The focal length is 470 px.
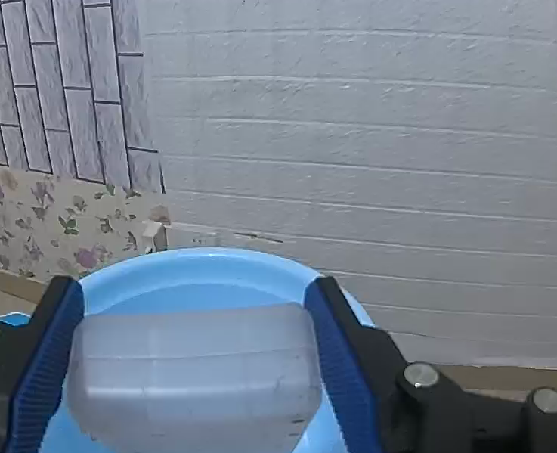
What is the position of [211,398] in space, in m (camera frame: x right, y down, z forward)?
(-0.014, 0.040, 0.101)

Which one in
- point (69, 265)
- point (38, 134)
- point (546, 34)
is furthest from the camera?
point (69, 265)

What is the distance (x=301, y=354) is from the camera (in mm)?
108

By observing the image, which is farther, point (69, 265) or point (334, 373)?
point (69, 265)

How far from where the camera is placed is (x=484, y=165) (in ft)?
2.37

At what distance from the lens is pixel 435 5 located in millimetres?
608

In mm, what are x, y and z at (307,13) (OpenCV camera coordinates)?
(54, -323, 660)

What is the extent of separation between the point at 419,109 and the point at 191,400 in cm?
68.5

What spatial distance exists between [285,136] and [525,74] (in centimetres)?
42.0

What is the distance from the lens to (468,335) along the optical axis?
0.92 m

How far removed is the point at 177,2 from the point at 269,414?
0.73 m

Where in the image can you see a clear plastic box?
[191,386]

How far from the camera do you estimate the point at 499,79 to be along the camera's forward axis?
0.64 meters

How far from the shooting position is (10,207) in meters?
1.07

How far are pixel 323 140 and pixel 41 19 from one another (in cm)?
59.7

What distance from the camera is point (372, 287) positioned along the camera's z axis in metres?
0.91

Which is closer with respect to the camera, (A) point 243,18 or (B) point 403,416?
(B) point 403,416

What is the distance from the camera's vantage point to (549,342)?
0.88 metres
